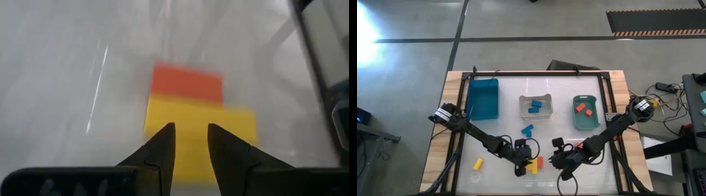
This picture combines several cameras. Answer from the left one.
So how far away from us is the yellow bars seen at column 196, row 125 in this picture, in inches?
It's about 5.8 in away.
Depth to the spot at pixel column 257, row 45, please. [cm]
22.4 cm or so.
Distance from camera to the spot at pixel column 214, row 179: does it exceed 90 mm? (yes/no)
Yes.
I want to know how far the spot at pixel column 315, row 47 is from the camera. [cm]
24.4 cm from the camera.
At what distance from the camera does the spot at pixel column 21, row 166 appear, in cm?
The depth is 11.8 cm.
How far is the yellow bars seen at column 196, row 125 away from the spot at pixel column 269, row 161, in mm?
Looks like 87 mm.
